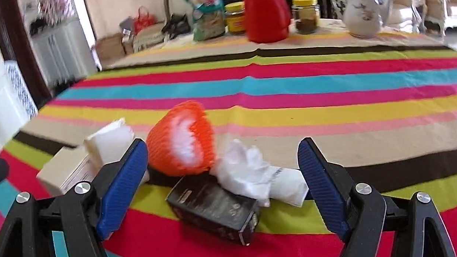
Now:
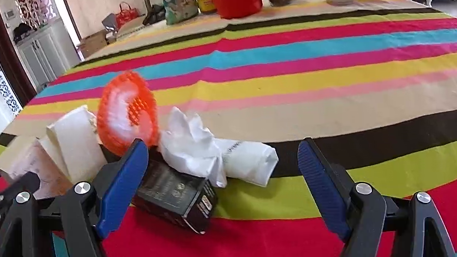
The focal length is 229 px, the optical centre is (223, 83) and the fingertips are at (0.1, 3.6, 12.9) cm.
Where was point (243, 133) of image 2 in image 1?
[278, 159]
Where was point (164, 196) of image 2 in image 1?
[221, 214]
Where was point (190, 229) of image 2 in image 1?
[240, 242]
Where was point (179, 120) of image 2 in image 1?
[237, 150]
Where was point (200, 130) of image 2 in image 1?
[259, 161]
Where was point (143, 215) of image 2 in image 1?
[191, 229]
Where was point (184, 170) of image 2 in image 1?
[241, 193]
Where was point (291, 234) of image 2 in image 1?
[320, 245]
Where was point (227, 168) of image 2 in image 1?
[271, 191]
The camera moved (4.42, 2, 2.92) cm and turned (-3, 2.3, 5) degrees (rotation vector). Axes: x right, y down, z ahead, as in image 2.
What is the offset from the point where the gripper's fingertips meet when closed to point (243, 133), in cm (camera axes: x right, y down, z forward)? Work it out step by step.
Match in image 1: (278, 159)
Lens distortion: too large to triangulate
Estimated depth ≈ 24.8 cm
Right of the camera = (x − centre x) × depth ÷ focal length = (243 − 223) × 24.8 ÷ 229 = 2.2 cm
Down from the camera = (y − centre y) × depth ÷ focal length = (133 − 83) × 24.8 ÷ 229 = 5.4 cm
From the fingertips = (right, down, depth) − fingertips = (2.2, 5.4, 24.8) − (0.1, 3.6, 12.9) = (2.1, 1.8, 11.9) cm
Between the fingers? no
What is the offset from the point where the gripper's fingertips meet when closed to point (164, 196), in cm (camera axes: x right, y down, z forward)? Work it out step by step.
Match in image 1: (221, 214)
Lens distortion: too large to triangulate
Estimated depth ≈ 15.3 cm
Right of the camera ≈ -4.4 cm
Down from the camera ≈ 8.4 cm
From the fingertips = (right, down, depth) − fingertips = (-4.4, 8.4, 15.3) − (0.1, 3.6, 12.9) = (-4.5, 4.8, 2.4) cm
Between the fingers? no
